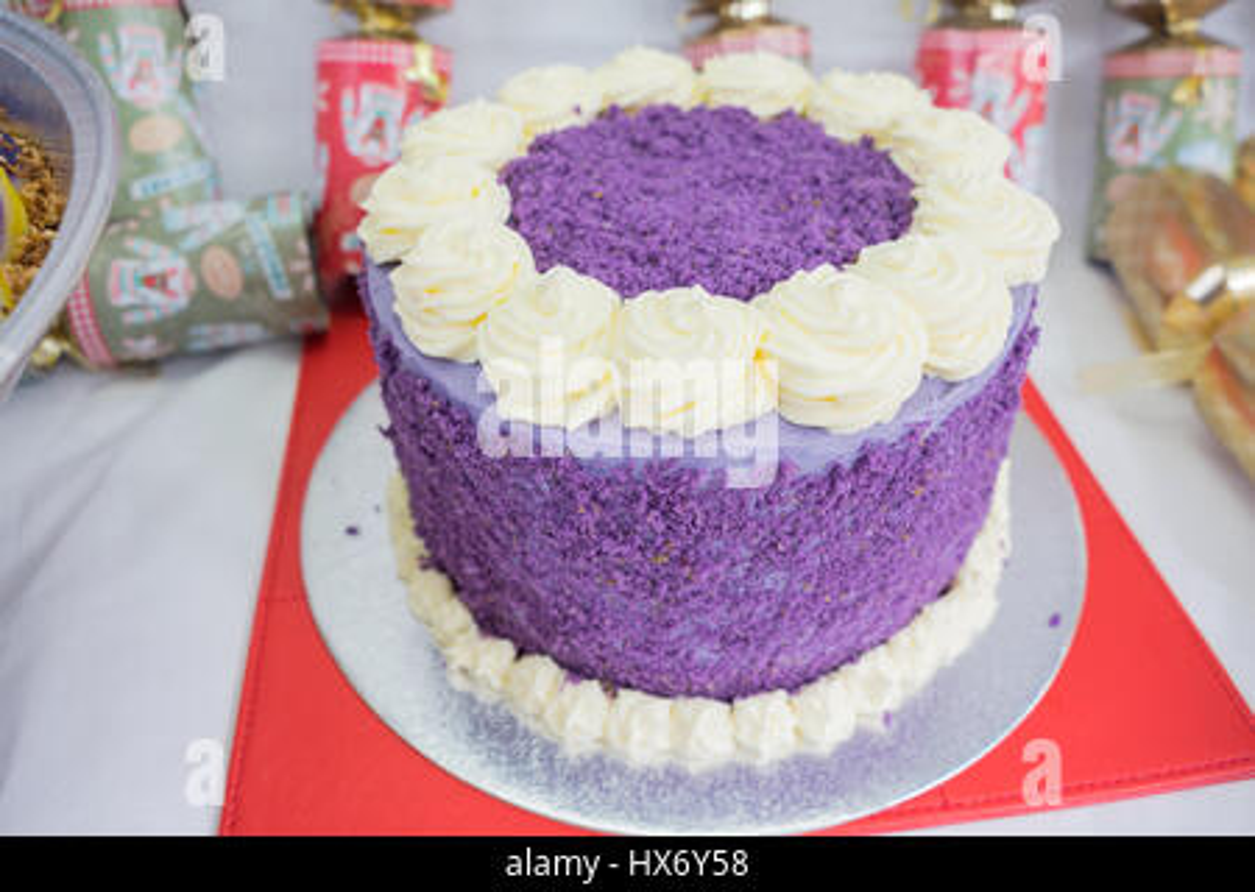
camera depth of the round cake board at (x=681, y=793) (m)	0.442
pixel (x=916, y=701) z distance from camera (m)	0.467
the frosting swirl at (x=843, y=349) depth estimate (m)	0.394
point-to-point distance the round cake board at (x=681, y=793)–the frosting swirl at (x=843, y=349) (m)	0.143
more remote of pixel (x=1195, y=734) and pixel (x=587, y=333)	pixel (x=1195, y=734)
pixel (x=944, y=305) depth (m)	0.411
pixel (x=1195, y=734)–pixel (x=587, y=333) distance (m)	0.232
